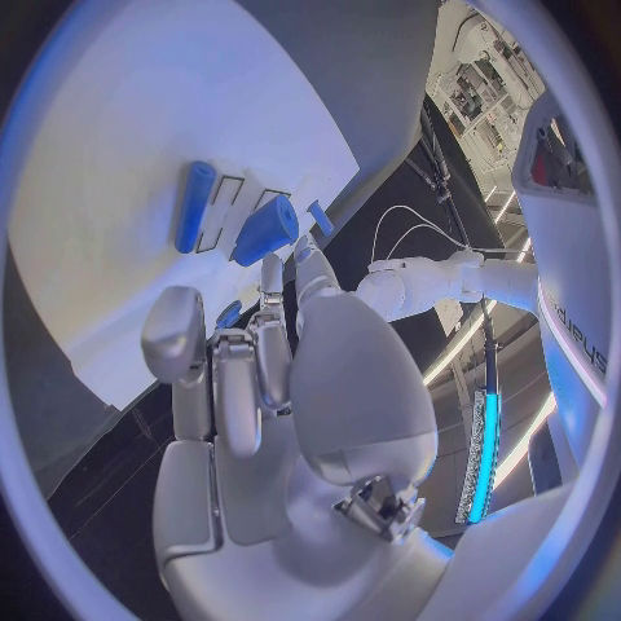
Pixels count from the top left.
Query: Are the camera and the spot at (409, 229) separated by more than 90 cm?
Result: no
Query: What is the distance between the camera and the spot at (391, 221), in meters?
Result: 0.575
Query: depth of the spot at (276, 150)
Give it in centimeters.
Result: 10.5
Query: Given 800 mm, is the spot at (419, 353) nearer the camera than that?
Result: no
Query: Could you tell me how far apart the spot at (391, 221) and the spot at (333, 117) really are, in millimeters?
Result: 572
